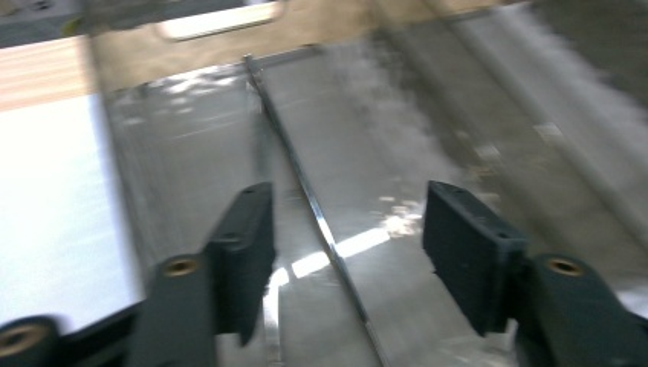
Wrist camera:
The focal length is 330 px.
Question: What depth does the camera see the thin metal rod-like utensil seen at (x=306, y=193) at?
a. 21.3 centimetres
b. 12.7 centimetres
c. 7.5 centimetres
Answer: a

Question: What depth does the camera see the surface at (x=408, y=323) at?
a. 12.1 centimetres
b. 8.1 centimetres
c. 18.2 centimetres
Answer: c

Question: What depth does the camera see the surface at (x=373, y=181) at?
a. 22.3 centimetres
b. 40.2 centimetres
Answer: a

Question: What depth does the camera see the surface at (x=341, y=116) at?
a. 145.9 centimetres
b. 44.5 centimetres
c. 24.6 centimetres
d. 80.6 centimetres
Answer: c

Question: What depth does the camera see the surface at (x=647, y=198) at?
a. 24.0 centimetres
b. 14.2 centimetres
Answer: a

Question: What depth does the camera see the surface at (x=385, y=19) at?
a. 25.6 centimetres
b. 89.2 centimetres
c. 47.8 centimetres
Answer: a

